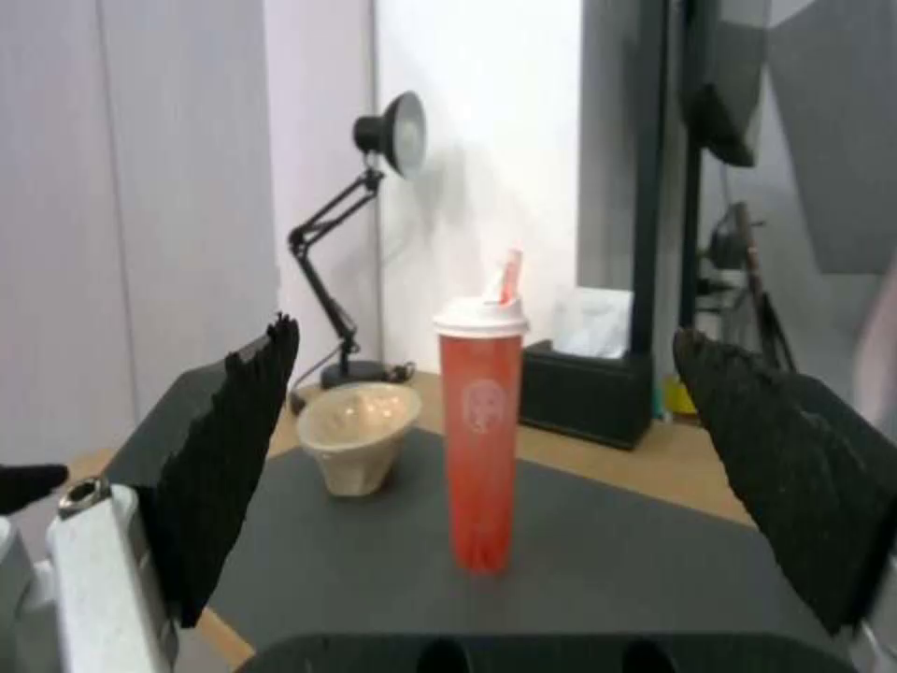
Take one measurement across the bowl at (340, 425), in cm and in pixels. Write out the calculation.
Actual span ≈ 13.5 cm
Edge pixels: (305, 407), (397, 454)
Apparent span = √((397 - 305)² + (454 - 407)²) = 103 px
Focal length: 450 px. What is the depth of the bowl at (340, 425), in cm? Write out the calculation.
Depth = focal length × actual span / apparent span = 450 × 13.5 / 103 = 59.0 cm
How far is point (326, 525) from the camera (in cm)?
49.3
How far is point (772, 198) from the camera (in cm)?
243.7
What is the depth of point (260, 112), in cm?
129.8
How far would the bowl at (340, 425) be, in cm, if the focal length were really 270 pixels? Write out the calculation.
Depth = focal length × actual span / apparent span = 270 × 13.5 / 103 = 35.4 cm
